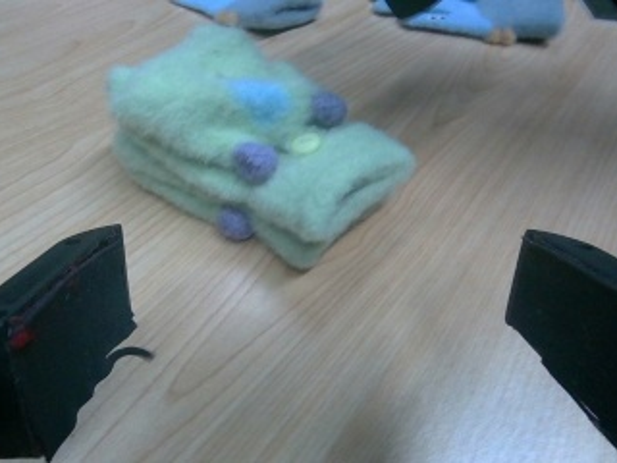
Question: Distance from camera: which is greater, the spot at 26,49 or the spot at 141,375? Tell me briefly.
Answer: the spot at 26,49

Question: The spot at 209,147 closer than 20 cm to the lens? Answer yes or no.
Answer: Yes.

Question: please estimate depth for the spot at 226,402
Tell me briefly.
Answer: 12.7 cm or so.

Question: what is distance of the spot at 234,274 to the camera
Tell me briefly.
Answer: Around 15.8 cm.

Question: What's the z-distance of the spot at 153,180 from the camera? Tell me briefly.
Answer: The camera is 17.5 cm from the spot at 153,180.

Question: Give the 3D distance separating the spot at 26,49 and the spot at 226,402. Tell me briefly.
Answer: approx 26.7 cm

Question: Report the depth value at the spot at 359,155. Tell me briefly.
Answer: It's about 15.5 cm away.

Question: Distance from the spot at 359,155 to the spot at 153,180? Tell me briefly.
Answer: I'd say 8.8 cm.

